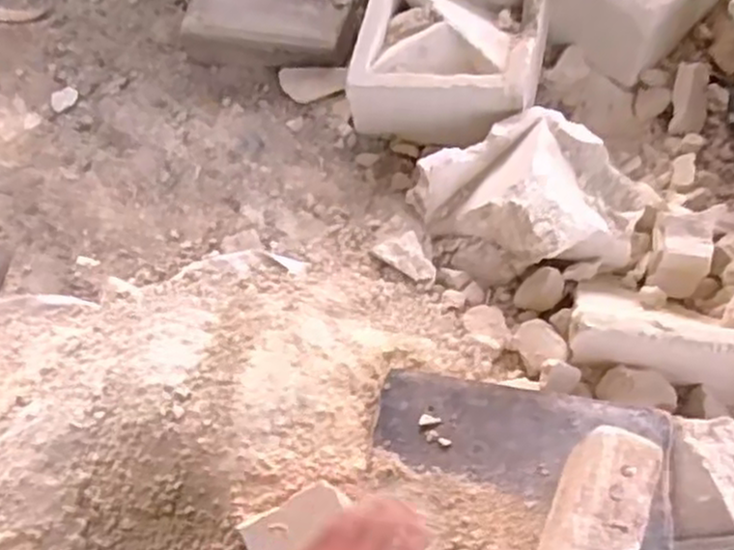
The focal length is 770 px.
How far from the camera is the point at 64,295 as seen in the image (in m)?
0.83

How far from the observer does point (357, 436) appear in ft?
2.15

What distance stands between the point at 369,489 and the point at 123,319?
0.996 ft

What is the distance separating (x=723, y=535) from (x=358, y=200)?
49.1 cm

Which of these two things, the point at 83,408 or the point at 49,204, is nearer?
the point at 83,408

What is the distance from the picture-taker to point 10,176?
36.94 inches

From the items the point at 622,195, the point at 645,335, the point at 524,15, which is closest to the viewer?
the point at 645,335

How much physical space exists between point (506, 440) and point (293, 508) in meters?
0.19

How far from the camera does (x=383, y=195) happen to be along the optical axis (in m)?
0.89

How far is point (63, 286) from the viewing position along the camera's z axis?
85.2 centimetres

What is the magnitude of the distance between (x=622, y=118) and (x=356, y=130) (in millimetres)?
314

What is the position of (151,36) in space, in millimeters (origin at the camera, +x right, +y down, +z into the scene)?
(-294, -324, 1057)

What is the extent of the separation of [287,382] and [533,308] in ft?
0.92

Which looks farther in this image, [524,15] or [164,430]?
[524,15]

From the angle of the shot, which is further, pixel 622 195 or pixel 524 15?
pixel 524 15

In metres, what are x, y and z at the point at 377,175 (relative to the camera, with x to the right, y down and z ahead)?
(0.011, -0.115, 0.904)

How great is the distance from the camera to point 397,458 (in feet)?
2.10

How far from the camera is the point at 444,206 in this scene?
82.9 centimetres

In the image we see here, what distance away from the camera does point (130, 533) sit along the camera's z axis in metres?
0.61

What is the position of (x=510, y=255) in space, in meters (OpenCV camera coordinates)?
(0.148, -0.020, 0.810)

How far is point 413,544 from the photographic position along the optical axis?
539mm

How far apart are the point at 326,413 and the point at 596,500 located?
23.0 centimetres

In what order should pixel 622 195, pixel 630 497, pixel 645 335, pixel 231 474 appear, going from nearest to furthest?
pixel 630 497 < pixel 231 474 < pixel 645 335 < pixel 622 195
